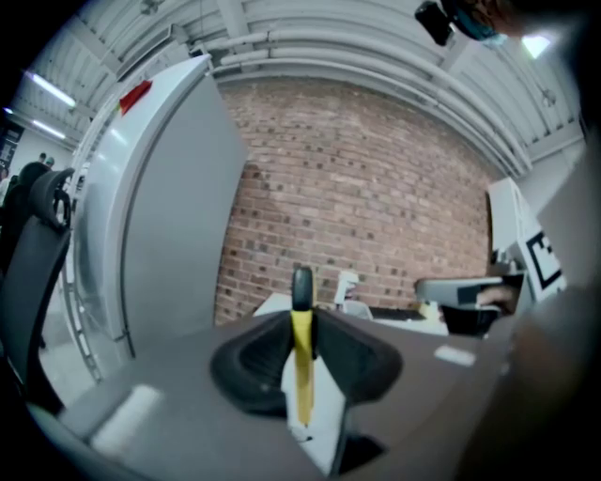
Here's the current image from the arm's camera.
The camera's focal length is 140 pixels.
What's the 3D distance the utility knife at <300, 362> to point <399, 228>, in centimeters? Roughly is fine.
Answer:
I'd say 86 centimeters.
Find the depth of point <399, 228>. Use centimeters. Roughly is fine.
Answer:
Approximately 72 centimeters.
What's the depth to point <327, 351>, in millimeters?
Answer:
Looks like 82 millimeters.
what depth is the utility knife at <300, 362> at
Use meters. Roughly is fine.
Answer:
0.09 meters.
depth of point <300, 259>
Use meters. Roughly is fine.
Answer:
About 0.72 meters.
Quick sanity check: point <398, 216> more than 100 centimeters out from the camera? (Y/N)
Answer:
N
